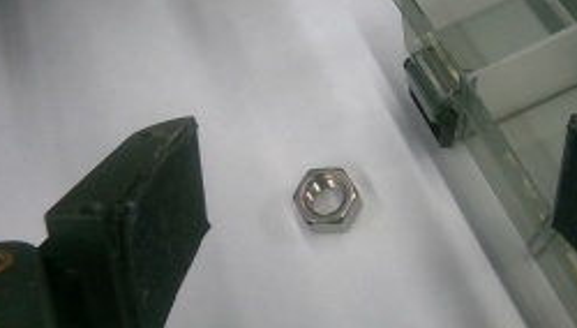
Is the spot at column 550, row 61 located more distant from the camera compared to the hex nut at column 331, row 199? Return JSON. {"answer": false}
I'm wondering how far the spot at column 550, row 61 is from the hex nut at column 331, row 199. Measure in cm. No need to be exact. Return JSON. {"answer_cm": 9}
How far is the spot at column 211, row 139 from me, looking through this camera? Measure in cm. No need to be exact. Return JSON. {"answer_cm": 21}
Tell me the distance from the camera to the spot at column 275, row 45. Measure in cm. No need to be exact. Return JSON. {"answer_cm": 22}
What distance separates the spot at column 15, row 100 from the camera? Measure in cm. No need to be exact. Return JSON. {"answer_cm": 24}
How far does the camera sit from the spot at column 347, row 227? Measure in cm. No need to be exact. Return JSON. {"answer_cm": 17}
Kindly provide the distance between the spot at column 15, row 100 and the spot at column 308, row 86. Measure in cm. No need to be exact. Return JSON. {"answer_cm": 14}
